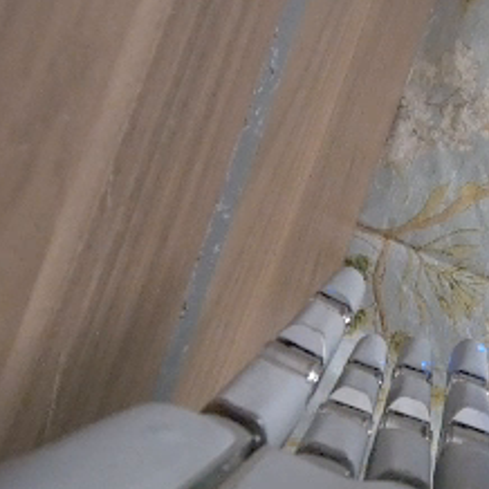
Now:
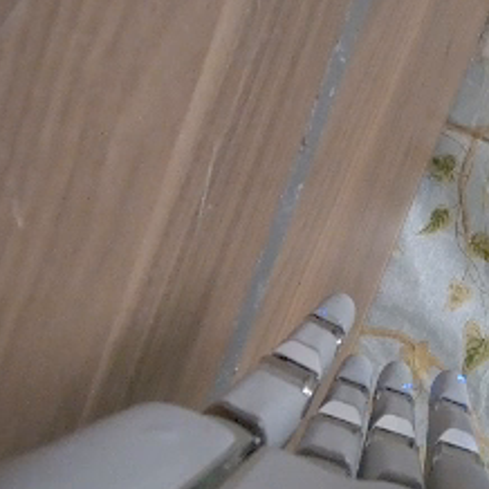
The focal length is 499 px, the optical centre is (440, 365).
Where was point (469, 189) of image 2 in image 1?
[385, 289]
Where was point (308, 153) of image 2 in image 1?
[194, 310]
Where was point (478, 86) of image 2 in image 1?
[387, 189]
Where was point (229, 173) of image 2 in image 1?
[88, 367]
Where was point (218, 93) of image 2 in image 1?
[64, 296]
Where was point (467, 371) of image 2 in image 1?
hidden
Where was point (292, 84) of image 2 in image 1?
[166, 254]
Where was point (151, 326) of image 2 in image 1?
out of view
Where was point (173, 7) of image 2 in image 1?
out of view
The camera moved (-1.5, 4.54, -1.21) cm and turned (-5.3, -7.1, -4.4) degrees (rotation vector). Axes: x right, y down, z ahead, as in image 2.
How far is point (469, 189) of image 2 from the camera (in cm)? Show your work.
Match in image 1: (385, 289)
Lens distortion: small, but non-square pixels can throw off triangulation
Depth by eye ≈ 49.4 cm
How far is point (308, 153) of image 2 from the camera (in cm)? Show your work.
Match in image 1: (194, 310)
Lens distortion: small, but non-square pixels can throw off triangulation
Depth by eye ≈ 24.9 cm
